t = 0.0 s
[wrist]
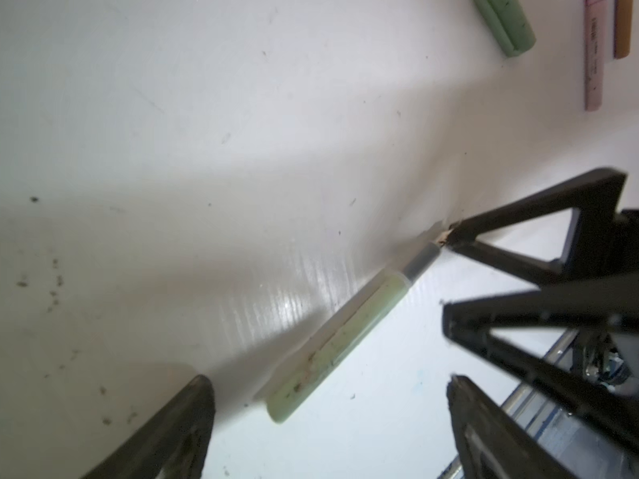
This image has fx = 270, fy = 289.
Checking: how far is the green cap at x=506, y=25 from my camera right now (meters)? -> 0.15 meters
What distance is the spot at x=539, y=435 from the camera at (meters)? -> 0.25 meters
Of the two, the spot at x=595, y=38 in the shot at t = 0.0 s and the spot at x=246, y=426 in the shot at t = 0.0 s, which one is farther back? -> the spot at x=595, y=38 in the shot at t = 0.0 s
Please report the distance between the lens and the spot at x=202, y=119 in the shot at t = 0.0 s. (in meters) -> 0.09 meters
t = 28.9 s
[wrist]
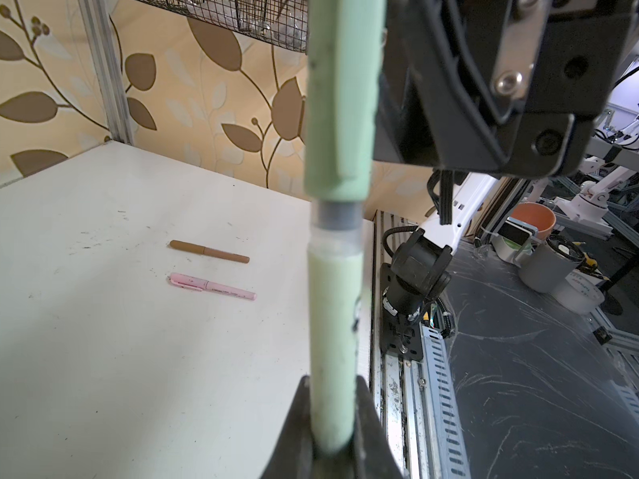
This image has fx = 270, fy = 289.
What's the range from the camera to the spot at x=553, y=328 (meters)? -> 0.54 meters
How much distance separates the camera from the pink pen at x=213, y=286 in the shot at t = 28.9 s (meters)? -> 0.45 meters
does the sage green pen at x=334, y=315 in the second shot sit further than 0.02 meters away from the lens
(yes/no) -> yes
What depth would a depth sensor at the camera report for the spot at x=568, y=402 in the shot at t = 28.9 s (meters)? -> 0.42 meters
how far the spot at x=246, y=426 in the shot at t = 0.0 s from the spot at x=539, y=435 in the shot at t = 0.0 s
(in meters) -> 0.31 meters
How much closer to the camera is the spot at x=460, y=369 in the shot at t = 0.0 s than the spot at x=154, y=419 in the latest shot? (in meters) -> 0.13 meters
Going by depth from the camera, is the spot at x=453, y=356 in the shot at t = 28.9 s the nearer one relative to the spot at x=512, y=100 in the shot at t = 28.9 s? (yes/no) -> no
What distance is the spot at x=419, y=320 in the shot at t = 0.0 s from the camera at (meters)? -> 0.15 meters
